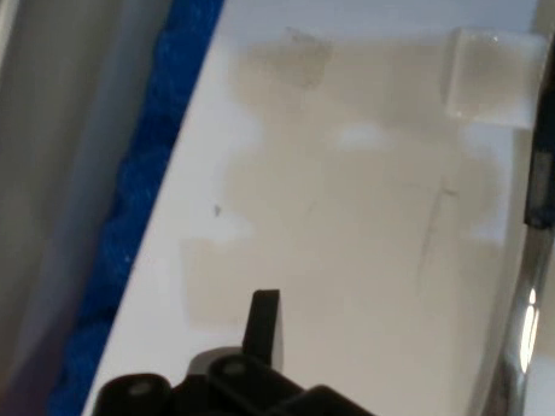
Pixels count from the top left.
Q1. What distance separates the surface at (192,58) from the surface at (506,364)? Answer in a sentence.
A1. The vector from the surface at (192,58) to the surface at (506,364) has a length of 31.3 centimetres.

Q2. Tell which is farther away: the surface at (165,115) or the surface at (421,221). Answer in a sentence.
A2. Of the pair the surface at (165,115) and the surface at (421,221), the one farther out is the surface at (165,115).

Q3. What's the camera depth reading for the surface at (192,58)? Answer in a sentence.
A3. The distance from the camera to the surface at (192,58) is 49.5 centimetres.

